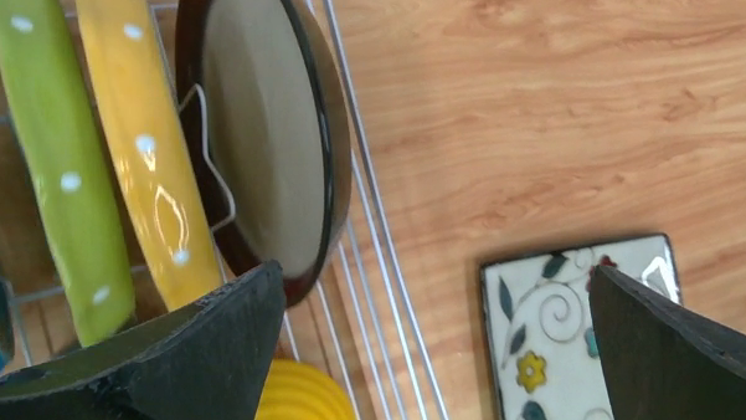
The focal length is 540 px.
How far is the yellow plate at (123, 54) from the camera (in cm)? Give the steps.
True size ≈ 2.7 cm
Edge pixels: (106, 136), (176, 117)
Size in the image = √((176 − 106)² + (136 − 117)²) = 73 px
Distance = focal length × true size / size in the image = 540 × 2.7 / 73 = 20.0 cm
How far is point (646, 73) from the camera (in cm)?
56.7
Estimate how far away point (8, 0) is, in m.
0.198
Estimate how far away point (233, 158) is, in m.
0.322
